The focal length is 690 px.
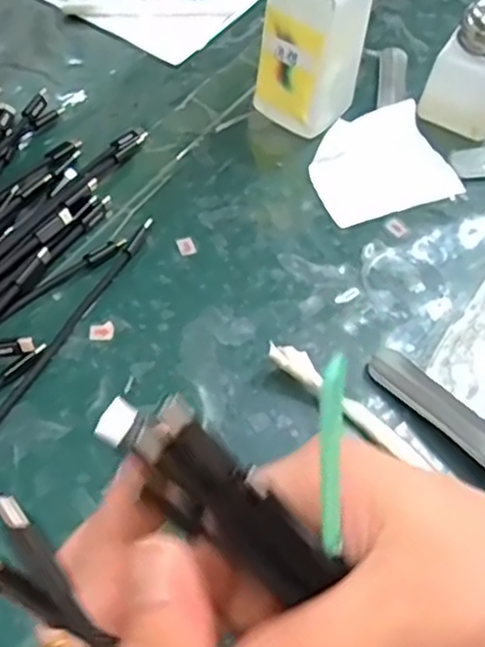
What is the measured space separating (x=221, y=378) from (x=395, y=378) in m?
0.09

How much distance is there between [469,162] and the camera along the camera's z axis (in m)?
0.46

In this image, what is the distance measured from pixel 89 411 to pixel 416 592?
0.21 metres

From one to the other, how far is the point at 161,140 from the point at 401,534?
1.130ft

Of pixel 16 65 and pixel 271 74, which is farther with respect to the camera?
pixel 16 65

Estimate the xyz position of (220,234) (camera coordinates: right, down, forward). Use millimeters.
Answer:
(-13, -54, 412)

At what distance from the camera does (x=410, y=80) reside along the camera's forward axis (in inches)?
20.19

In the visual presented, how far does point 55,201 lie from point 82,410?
0.439ft

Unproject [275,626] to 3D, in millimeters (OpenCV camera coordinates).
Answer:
(8, 69, 159)

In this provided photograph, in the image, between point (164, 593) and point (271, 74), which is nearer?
point (164, 593)

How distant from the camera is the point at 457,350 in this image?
0.38m

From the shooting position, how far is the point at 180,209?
1.380ft

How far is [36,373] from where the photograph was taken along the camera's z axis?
351 mm

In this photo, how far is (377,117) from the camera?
1.549 ft

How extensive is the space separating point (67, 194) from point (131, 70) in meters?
0.15

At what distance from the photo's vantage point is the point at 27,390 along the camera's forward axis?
346 millimetres

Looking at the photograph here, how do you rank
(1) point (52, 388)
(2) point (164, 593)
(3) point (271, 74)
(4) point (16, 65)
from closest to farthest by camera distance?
1. (2) point (164, 593)
2. (1) point (52, 388)
3. (3) point (271, 74)
4. (4) point (16, 65)

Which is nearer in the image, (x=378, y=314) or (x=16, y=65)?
(x=378, y=314)

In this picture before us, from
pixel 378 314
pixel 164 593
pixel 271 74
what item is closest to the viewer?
pixel 164 593

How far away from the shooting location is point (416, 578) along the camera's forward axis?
0.17 metres

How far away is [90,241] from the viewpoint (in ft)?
1.33

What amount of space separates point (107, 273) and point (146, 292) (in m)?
0.03

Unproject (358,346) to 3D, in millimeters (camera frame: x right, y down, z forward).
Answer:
(63, 12, 374)
